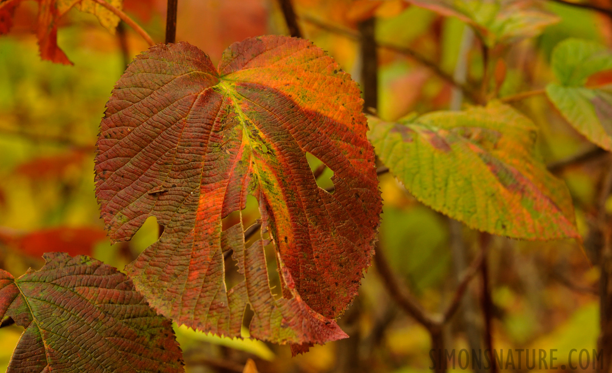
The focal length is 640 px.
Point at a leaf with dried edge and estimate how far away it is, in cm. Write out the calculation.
Pixel: (235, 156)
Edges: (176, 43), (318, 342)
Span in pixels = sqrt((318 - 176)^2 + (342 - 43)^2) = 331 px
Real span: about 14.5 cm
Depth = focal length * real span / span in pixels = 640 * 14.5 / 331 = 28.0 cm
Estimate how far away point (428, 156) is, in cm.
34.3
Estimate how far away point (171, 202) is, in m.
0.28
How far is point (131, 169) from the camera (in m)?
0.28
